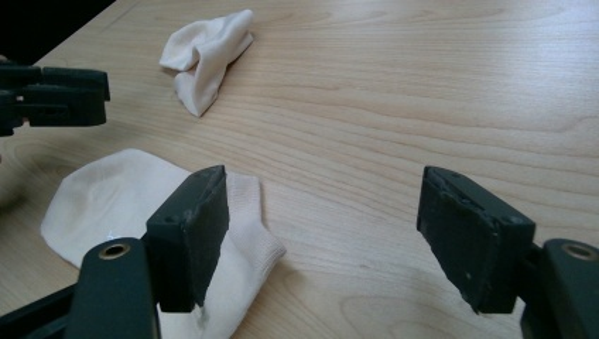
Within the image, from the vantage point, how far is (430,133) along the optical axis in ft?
0.559

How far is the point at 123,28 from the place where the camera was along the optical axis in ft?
1.358

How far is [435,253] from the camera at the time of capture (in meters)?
0.091

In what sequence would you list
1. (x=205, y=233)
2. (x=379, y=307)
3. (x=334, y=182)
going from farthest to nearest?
(x=334, y=182), (x=379, y=307), (x=205, y=233)

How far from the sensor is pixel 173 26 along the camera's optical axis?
14.48 inches

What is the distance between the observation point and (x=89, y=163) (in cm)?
24.9

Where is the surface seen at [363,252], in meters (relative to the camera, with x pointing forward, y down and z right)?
(0.142, 0.038, 0.030)

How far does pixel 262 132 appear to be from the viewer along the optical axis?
211 millimetres

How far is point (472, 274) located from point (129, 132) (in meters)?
0.268

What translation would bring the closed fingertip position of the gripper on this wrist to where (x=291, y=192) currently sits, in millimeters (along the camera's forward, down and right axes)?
(61, 7, -13)

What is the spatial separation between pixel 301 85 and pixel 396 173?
105 mm

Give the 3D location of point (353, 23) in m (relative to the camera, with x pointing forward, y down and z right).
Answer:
(0.259, -0.123, 0.046)

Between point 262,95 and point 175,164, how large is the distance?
3.21 inches

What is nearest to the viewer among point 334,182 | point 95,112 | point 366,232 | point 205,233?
point 205,233

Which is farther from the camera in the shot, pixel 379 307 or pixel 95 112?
pixel 95 112

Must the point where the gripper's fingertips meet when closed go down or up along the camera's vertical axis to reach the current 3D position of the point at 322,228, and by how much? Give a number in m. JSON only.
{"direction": "down", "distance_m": 0.023}

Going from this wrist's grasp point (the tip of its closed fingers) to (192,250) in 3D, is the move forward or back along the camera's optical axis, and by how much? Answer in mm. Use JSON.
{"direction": "back", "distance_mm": 42}

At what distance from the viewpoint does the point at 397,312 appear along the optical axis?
0.123m

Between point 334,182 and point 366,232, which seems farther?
point 334,182

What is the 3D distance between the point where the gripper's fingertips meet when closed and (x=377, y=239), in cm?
5.0

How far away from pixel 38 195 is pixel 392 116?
0.274 meters

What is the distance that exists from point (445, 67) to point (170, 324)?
8.49 inches

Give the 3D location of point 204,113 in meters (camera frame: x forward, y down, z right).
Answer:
(0.243, -0.044, -0.075)

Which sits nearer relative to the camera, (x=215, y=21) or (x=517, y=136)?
(x=517, y=136)

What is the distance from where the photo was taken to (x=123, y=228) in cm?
19.1

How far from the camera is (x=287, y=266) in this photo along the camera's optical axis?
148 mm

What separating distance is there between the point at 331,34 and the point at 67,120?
0.203m
